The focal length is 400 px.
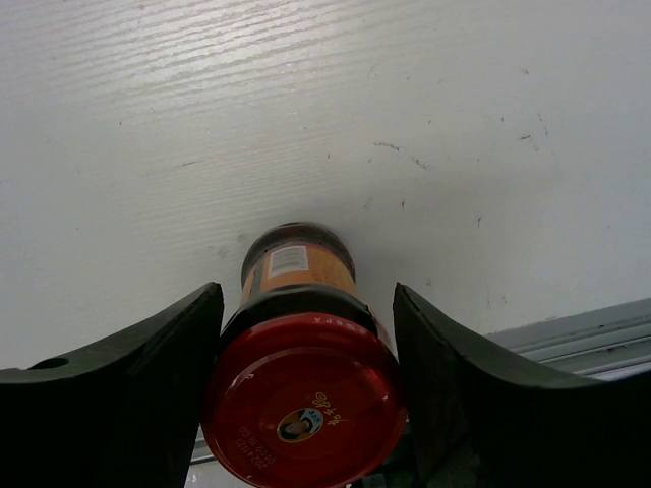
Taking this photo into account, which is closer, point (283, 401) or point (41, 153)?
point (283, 401)

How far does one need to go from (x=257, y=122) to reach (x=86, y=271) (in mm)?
138

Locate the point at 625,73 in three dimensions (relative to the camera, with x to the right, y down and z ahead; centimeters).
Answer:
(17.5, -10.3, 23.1)

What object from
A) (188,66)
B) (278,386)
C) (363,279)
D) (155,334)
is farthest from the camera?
(363,279)

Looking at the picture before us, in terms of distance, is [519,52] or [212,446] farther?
[519,52]

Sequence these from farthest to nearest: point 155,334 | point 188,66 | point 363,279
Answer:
point 363,279
point 188,66
point 155,334

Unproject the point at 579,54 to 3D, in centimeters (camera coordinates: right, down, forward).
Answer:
(14.5, -11.2, 22.5)

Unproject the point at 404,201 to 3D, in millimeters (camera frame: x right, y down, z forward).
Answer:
(48, -29, 243)

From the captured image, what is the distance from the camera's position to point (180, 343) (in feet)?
0.342

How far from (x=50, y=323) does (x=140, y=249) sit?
7.9 cm

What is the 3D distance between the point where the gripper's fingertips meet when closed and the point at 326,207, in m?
0.101

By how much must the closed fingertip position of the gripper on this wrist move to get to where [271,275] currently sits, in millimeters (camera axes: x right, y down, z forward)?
(-17, -6, 22)

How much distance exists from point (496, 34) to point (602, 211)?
0.133m

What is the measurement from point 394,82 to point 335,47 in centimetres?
3.8

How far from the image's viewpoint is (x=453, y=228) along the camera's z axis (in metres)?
0.251

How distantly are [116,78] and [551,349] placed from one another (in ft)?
1.071

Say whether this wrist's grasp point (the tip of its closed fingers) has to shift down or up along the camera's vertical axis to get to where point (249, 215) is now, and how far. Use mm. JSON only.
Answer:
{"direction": "up", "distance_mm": 37}

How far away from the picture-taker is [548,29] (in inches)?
8.66

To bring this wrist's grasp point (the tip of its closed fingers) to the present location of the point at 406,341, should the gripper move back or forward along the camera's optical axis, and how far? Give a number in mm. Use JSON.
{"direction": "back", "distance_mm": 23}

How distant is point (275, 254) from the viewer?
0.196m

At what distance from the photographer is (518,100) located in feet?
0.756

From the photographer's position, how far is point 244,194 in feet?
0.769

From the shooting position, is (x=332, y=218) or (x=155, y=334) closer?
(x=155, y=334)

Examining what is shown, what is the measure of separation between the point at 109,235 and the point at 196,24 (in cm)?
12.8

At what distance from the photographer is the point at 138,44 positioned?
206 millimetres

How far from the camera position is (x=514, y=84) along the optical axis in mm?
227

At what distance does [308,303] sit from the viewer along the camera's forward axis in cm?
13.1
